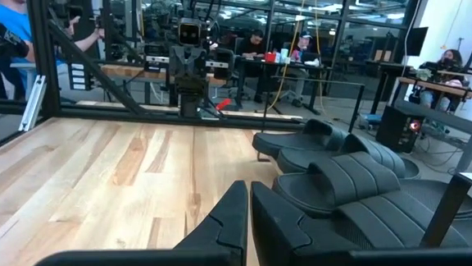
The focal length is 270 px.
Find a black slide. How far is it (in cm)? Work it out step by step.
Pixel: (322, 136)
Endpoints: (252, 143), (345, 132)
Size in the image = √((345 − 252)² + (143 − 132)²) = 94 px
Physical size ≈ 17.7 cm
Distance from the camera = focal length × physical size ÷ size in the image = 270 × 17.7 ÷ 94 = 50.8 cm
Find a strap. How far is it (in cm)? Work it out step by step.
Pixel: (353, 179)
Endpoints: (316, 185), (384, 167)
Size in the image = √((384 − 316)² + (185 − 167)²) = 70 px
Physical size ≈ 8.1 cm
Distance from the camera = focal length × physical size ÷ size in the image = 270 × 8.1 ÷ 70 = 31.2 cm
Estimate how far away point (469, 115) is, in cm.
290.1
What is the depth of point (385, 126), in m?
3.338
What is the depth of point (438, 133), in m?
3.026
